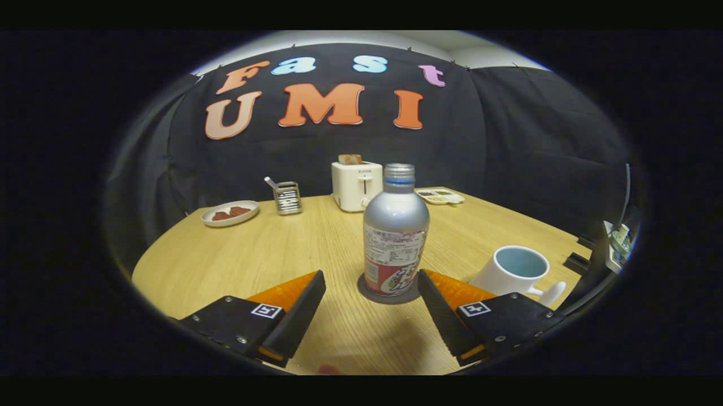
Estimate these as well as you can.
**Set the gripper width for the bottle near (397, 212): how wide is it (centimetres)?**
5.8 centimetres.

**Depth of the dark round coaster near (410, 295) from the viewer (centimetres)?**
19.2 centimetres.

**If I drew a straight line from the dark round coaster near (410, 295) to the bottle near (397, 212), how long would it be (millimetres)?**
122 millimetres.

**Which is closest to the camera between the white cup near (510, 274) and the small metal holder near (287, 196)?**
The white cup.

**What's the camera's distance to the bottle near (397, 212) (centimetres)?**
15.1 centimetres.

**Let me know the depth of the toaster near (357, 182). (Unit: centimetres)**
44.6 centimetres.

